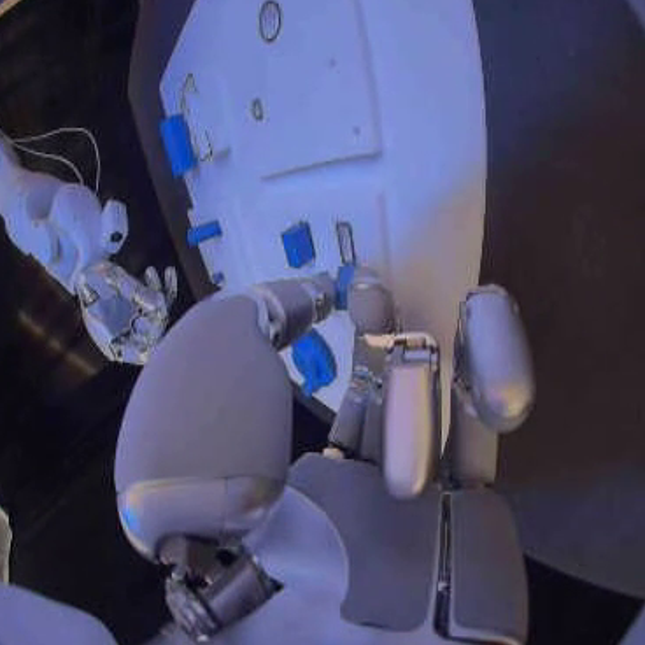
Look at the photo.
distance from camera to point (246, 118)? Close to 160 mm.
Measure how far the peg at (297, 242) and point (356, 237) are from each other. Roughly 42 mm.
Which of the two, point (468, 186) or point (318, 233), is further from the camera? Point (318, 233), I'd say.
